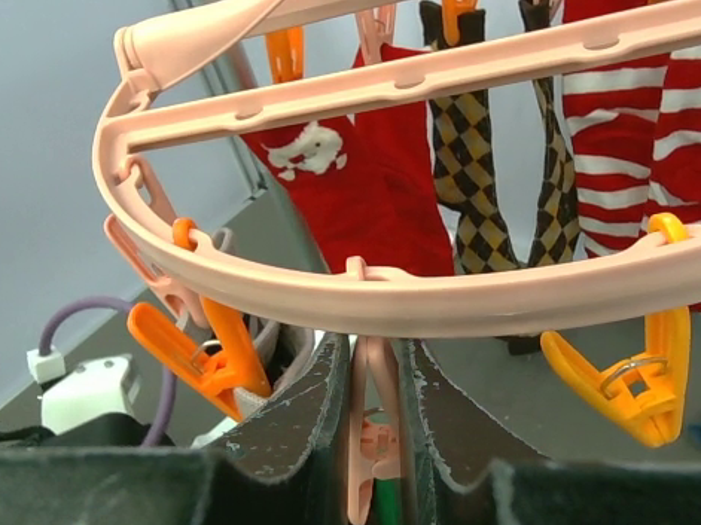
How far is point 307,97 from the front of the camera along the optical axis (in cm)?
19.7

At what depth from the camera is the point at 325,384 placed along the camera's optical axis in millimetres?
104

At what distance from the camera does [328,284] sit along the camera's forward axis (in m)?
0.123

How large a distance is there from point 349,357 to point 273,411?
0.106 feet

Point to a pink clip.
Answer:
(372, 457)

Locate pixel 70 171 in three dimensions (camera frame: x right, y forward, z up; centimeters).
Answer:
(-35.0, 75.5, 11.4)

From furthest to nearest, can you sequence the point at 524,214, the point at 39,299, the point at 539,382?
1. the point at 39,299
2. the point at 524,214
3. the point at 539,382

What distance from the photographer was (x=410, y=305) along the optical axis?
0.117 m

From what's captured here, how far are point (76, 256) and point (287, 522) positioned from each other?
82.4cm

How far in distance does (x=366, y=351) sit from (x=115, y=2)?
0.760 metres

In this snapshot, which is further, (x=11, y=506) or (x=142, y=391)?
(x=142, y=391)

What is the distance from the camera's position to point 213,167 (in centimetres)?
91.7

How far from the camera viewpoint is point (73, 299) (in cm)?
80.3

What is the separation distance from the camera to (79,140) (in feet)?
2.469

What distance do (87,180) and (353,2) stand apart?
0.643 m

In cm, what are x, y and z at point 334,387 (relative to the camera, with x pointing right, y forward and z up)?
(-0.3, 10.2, -2.2)

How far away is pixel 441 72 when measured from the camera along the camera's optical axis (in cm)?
18.8

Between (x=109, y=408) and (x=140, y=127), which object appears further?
(x=109, y=408)
